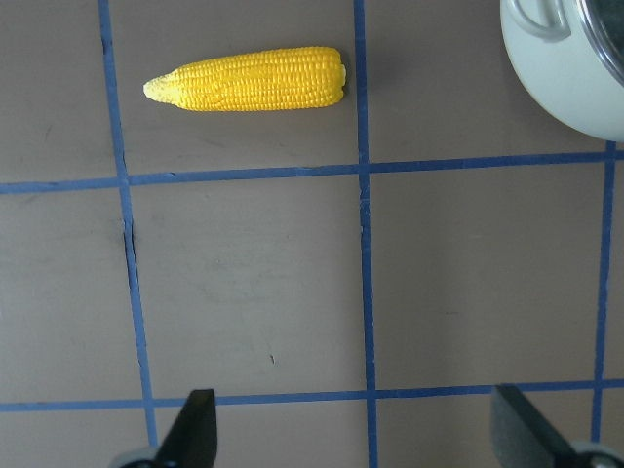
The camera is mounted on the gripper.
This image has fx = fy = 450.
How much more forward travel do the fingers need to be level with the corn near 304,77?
245 millimeters
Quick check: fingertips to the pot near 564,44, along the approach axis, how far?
181 millimeters
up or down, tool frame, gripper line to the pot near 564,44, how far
Up by 177 millimeters
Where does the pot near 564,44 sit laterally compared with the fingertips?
Right by 167 millimeters
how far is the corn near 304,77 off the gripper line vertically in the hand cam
Up by 168 millimeters
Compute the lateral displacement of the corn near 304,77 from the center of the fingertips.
Left by 21 millimeters
